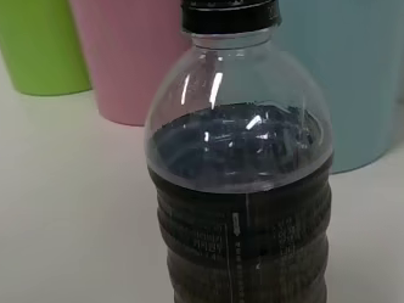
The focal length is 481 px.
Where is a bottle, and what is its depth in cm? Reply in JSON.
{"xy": [241, 195], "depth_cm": 15.3}
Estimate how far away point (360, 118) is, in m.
0.362
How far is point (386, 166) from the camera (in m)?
0.387
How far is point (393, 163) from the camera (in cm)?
38.9
